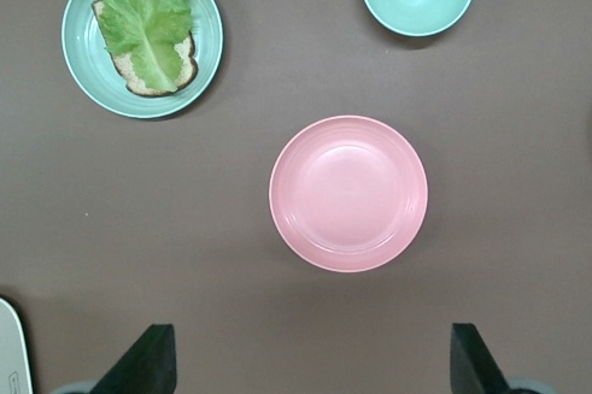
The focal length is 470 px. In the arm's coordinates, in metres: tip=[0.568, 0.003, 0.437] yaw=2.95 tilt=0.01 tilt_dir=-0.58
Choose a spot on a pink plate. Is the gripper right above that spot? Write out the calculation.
Pink plate: at (349, 189)
Spot straight below the gripper: (339, 178)
Offset right in the picture ≈ 0.013 m
Offset up in the picture ≈ -0.015 m
Picture right, in the arm's axes = (cos(yaw), sin(yaw)) = (cos(2.95), sin(2.95)) = (-0.982, 0.190)
Picture up, in the arm's axes = (-sin(yaw), cos(yaw)) = (-0.190, -0.982)
Move = offset right × picture right + offset up × picture up = 0.013 × (-0.982, 0.190) + (-0.015) × (-0.190, -0.982) = (-0.010, 0.017) m
Goal = tip + move = (0.568, 0.003) + (-0.010, 0.017) = (0.558, 0.020) m
Distance to move = √((-0.010)² + 0.017²) = 0.01972 m
Lined up (within 0.02 m)? 0.01972 < 0.02, so yes
